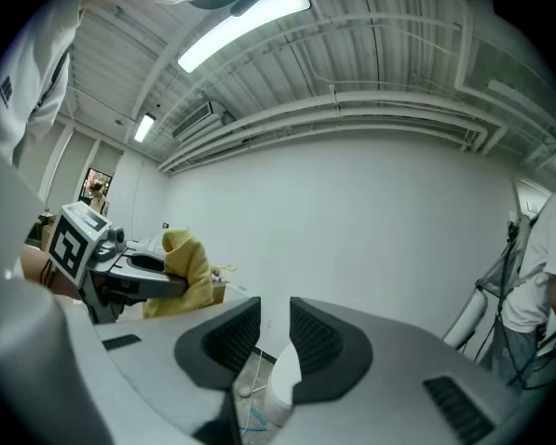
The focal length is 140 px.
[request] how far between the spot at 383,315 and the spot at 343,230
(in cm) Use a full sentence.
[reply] The spot at 383,315 and the spot at 343,230 sit about 80.1 cm from each other.
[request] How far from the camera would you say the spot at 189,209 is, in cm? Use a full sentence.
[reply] The z-distance from the camera to the spot at 189,209 is 249.5 cm.
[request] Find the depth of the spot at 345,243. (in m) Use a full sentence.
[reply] Seen from the camera, the spot at 345,243 lies at a depth of 1.162 m.
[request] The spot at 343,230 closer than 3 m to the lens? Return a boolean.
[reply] True
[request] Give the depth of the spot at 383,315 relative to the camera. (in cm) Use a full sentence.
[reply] Along the camera's viewing axis, the spot at 383,315 is 85.6 cm out.
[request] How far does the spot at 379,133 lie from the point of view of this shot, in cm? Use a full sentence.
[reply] In camera coordinates, the spot at 379,133 has a depth of 122.5 cm.
